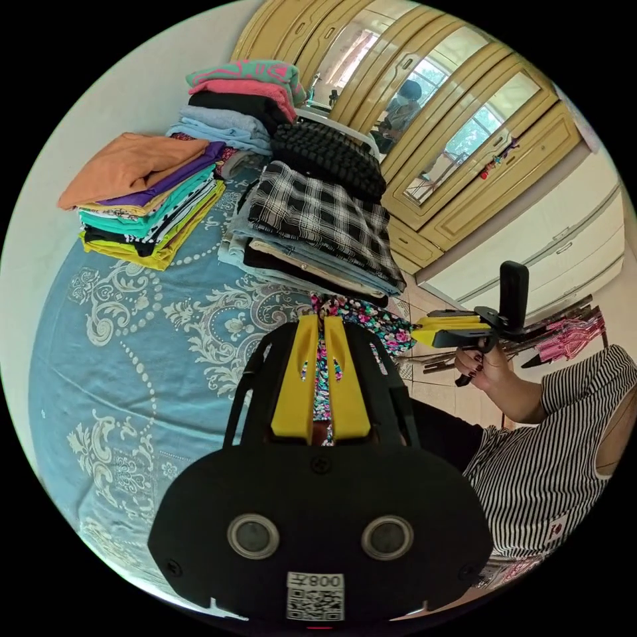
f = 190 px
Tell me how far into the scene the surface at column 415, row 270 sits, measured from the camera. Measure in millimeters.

1508

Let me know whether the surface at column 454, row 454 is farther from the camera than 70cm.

No

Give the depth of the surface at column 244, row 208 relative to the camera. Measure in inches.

11.1

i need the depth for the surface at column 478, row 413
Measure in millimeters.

1398

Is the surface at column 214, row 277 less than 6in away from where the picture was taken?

No

